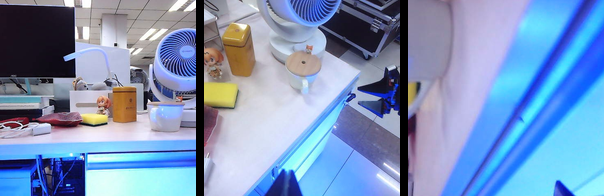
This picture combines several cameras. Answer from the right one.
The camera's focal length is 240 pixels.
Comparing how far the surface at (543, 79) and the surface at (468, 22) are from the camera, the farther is the surface at (468, 22).
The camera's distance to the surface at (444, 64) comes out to 0.22 meters.
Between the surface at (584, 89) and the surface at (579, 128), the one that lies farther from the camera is the surface at (579, 128).
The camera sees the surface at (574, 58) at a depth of 0.13 meters.
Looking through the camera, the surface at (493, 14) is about 0.14 meters away.
